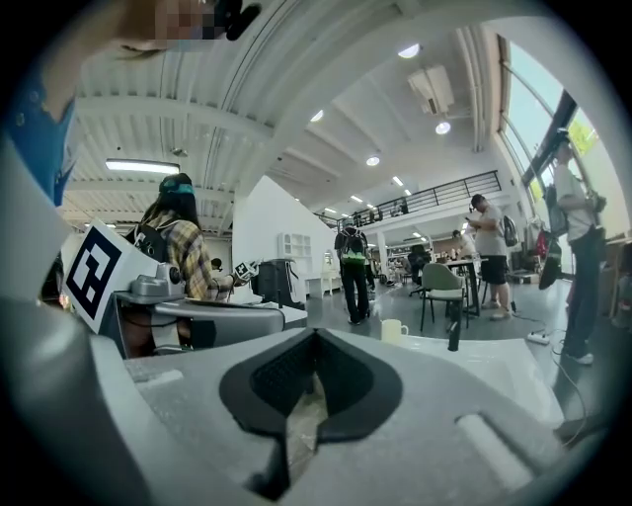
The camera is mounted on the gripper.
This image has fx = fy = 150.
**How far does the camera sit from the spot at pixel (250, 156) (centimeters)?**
192.6cm.

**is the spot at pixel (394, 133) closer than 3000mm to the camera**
no

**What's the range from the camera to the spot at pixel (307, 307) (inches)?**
Its depth is about 125.9in.

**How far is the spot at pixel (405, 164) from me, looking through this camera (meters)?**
Somewhere near 5.285m.

